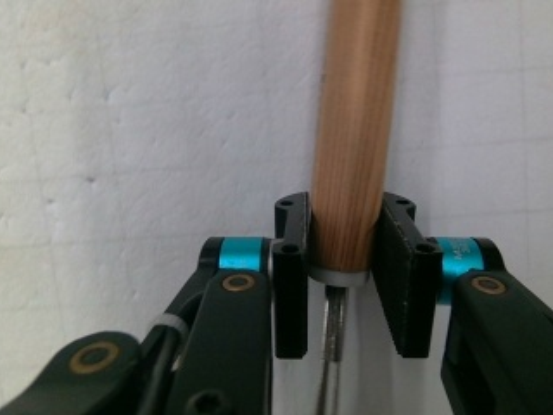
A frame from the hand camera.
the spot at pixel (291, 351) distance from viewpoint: 8 centimeters
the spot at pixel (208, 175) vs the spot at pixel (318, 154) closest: The spot at pixel (318, 154)
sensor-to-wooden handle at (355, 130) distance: 8 centimeters
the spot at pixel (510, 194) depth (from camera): 10 centimeters
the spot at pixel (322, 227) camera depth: 8 centimeters
